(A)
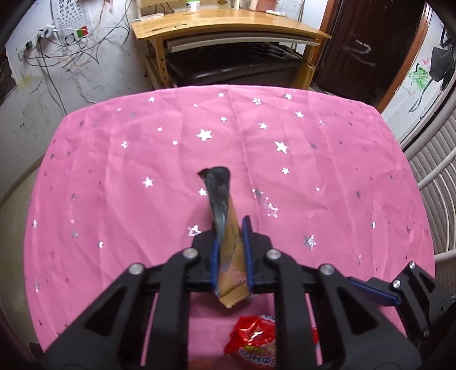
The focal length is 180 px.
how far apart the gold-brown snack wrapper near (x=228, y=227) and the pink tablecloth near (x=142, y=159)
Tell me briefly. Around 4.3 inches, point to point.
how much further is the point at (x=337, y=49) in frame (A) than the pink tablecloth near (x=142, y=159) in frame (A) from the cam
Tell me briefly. About 39.1 inches.
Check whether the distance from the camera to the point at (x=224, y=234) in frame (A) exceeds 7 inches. no
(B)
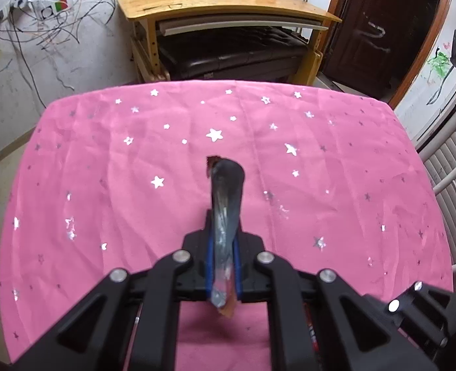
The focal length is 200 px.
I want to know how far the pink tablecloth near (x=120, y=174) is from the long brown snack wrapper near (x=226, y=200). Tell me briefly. roughly 4.5 inches
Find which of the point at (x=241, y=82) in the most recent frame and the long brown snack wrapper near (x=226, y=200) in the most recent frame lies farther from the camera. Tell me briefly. The point at (x=241, y=82) in the most recent frame is more distant.
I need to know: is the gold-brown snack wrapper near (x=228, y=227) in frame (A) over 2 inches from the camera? yes
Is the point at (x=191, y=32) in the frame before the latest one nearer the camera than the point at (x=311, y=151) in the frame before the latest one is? no
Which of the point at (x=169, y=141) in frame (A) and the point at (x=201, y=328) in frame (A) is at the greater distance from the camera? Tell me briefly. Farther: the point at (x=169, y=141) in frame (A)
